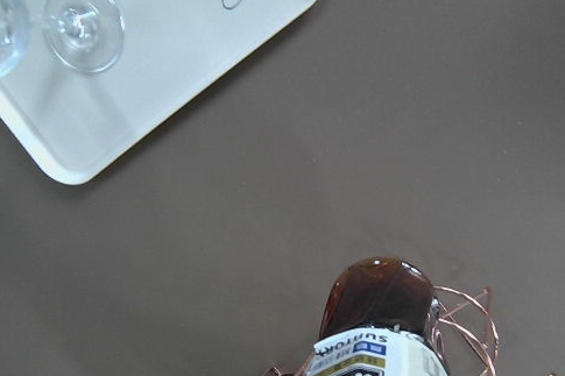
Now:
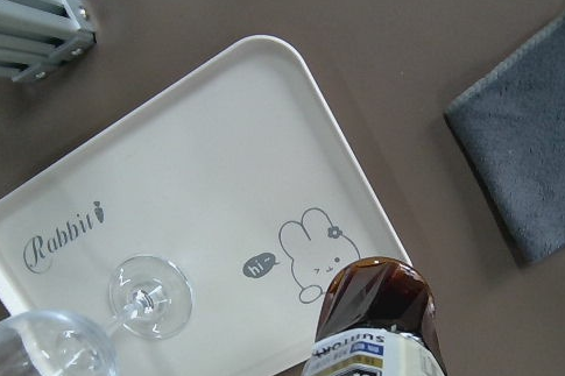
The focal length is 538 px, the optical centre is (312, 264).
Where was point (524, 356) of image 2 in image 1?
[449, 40]
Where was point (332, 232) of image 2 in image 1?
out of view
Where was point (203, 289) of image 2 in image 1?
[131, 9]
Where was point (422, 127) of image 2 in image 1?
out of view
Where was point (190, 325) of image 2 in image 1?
[124, 52]
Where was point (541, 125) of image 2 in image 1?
out of view
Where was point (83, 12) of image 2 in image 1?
out of view
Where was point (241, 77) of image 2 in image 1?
out of view
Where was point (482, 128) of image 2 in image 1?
out of view
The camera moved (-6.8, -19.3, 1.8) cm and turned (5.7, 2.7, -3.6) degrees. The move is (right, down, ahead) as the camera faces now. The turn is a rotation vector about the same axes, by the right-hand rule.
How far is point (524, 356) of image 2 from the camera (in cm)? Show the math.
Same point in image 1: (449, 40)
Lens distortion: small
Without the rotation = (449, 40) rotated by (-5.7, -2.7, 3.6) degrees = (430, 110)
Disparity in y = 110 − 356 = -246 px
Pixels from centre = 110 − 264 = -154 px
Depth = (focal length × move down − pixels from centre × move ahead) / disparity = (538 × (-19.3) − (-154) × 1.8) / (-246) = (-10383.4 − (-277.2)) / (-246) = -10106.2 / (-246) = 41.1 cm
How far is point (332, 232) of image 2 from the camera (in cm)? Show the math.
Same point in image 1: out of view, so can't triangulate
Depth ≈ 40.3 cm
